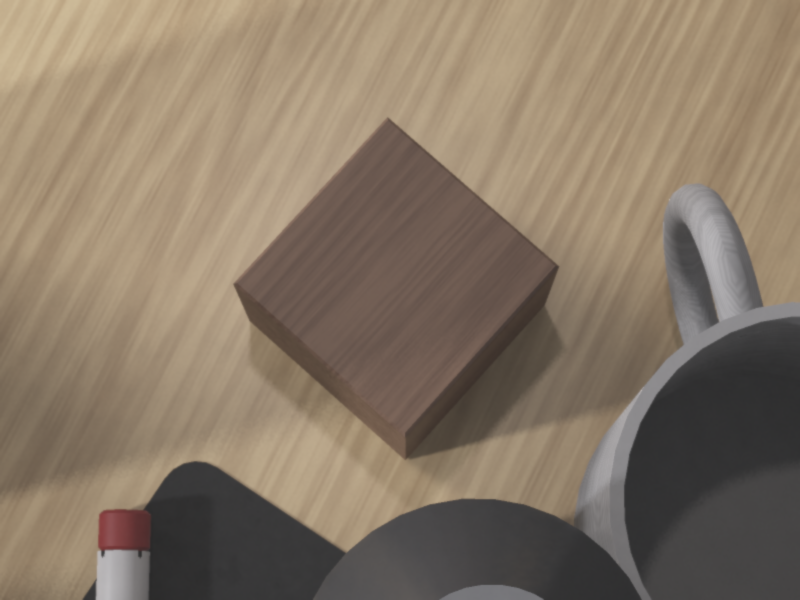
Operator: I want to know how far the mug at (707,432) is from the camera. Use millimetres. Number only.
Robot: 531
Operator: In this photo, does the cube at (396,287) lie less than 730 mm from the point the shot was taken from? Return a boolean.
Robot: True
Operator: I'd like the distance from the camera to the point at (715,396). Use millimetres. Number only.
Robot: 532
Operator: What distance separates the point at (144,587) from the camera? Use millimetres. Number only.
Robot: 519
